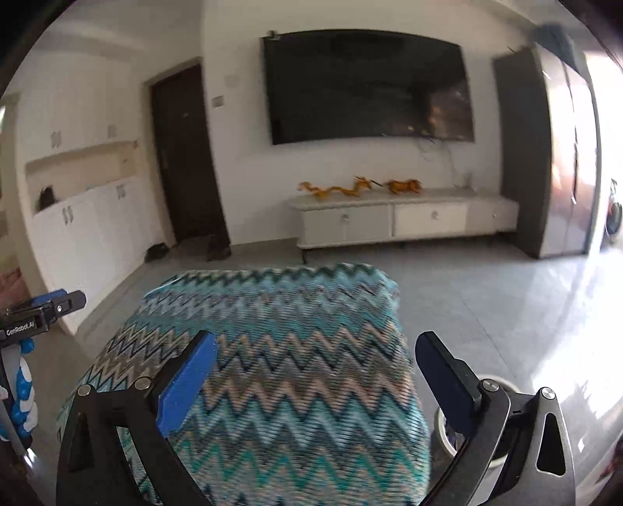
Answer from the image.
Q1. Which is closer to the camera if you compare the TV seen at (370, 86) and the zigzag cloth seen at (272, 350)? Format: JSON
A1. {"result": "zigzag cloth"}

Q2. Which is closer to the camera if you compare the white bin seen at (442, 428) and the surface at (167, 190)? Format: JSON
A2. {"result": "white bin seen at (442, 428)"}

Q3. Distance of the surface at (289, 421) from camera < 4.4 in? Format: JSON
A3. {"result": false}

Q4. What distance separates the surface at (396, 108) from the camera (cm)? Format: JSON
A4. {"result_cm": 137.2}

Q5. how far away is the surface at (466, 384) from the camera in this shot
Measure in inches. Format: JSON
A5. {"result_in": 2.6}

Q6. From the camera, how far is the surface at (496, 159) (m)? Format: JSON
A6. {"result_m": 1.515}

